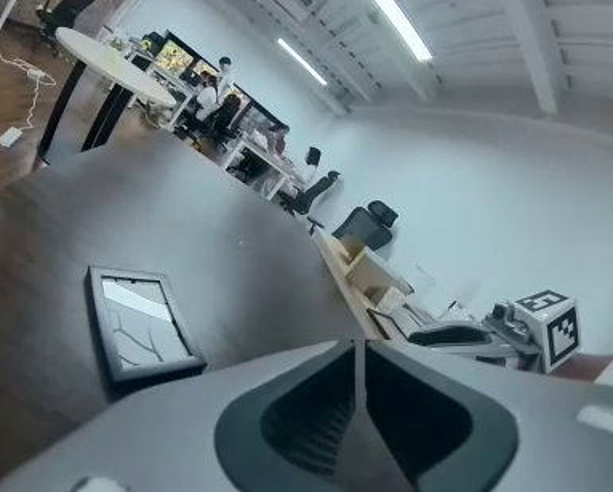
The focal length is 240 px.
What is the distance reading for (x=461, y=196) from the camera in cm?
163.3

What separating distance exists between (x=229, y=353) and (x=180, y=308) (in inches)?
3.49

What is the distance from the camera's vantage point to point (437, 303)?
149.3 cm

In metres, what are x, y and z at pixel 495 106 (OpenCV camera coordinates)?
(1.673, -1.296, 1.562)

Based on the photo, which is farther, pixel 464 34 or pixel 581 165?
pixel 464 34

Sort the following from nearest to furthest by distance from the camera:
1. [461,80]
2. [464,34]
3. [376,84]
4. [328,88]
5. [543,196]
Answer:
[543,196]
[464,34]
[461,80]
[376,84]
[328,88]

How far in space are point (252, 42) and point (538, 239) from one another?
5.63 m

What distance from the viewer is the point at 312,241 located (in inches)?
43.71

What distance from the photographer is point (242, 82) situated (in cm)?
437.9

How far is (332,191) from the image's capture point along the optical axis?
3330mm

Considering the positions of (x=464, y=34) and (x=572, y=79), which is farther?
(x=464, y=34)

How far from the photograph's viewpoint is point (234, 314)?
39.5 centimetres

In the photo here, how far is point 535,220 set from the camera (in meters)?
1.09

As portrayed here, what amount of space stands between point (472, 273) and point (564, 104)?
1.55 metres

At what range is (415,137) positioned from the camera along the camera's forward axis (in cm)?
236.8

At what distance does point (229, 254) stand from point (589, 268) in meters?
1.67

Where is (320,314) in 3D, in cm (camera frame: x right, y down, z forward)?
(3.1, 16.6, 58.0)

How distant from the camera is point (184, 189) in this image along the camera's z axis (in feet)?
2.04

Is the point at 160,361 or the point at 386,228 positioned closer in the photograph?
the point at 160,361

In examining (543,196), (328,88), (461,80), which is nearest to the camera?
(543,196)

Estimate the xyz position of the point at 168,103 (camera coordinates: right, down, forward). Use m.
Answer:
(-0.938, -0.887, 1.396)

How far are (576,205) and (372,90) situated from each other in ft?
12.00

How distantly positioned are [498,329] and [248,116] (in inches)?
215.55
